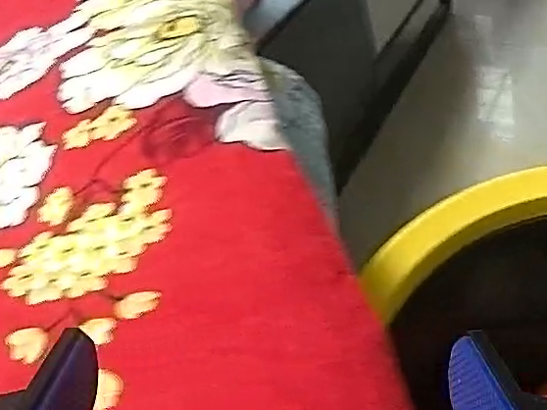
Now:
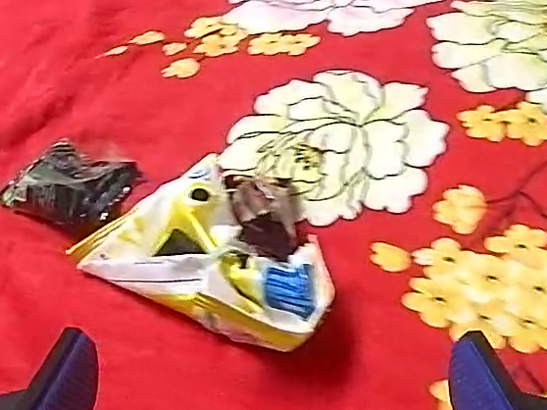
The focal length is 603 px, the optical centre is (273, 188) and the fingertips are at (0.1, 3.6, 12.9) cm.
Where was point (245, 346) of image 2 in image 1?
out of view
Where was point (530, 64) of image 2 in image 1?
[128, 72]
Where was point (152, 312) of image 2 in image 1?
out of view
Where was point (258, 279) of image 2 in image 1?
out of view
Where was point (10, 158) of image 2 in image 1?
out of view
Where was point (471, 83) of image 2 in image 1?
[76, 106]
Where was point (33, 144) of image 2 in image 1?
out of view
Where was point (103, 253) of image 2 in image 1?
out of view
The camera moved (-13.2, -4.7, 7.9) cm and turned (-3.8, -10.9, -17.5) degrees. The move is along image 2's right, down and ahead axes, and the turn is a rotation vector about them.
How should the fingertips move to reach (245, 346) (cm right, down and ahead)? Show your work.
Match in image 1: out of view, so can't triangulate
Depth by eye: about 21.3 cm
Right of the camera = (x - centre x) * depth / focal length = (245 - 273) * 21.3 / 603 = -1.0 cm
Down from the camera = (y - centre y) * depth / focal length = (346 - 188) * 21.3 / 603 = 5.6 cm
From the fingertips = (right, down, depth) - fingertips = (-1.0, 5.6, 21.3) - (0.1, 3.6, 12.9) = (-1.1, 2.0, 8.4) cm
Is that point where the fingertips would close? no
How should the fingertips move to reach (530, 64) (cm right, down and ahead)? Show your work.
Match in image 1: (128, 72)
Lens distortion: too large to triangulate
Depth by eye: about 30.3 cm
Right of the camera: about 14.1 cm
Down from the camera: about -6.8 cm
From the fingertips = (right, down, depth) - fingertips = (14.1, -6.8, 30.3) - (0.1, 3.6, 12.9) = (14.0, -10.4, 17.4) cm
Is that point where the fingertips would close? no
